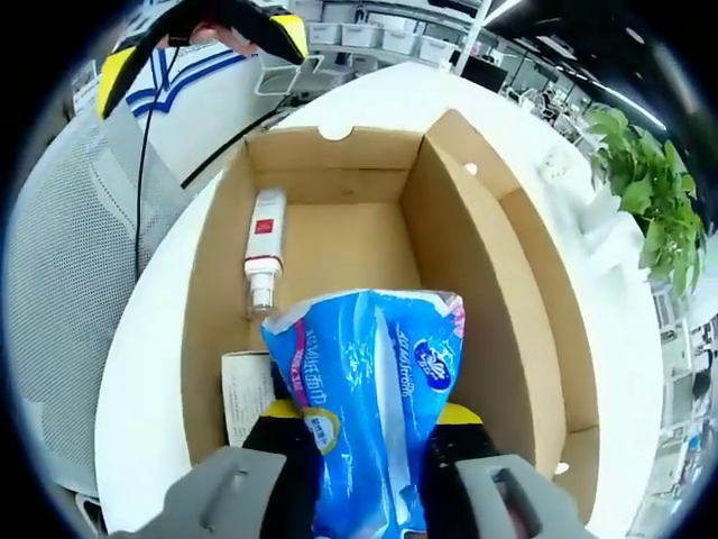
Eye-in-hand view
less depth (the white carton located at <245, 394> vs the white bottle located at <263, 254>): white carton
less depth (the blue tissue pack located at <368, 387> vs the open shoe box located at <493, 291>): blue tissue pack
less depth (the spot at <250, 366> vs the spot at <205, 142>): spot at <250, 366>
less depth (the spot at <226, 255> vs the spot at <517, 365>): spot at <517, 365>
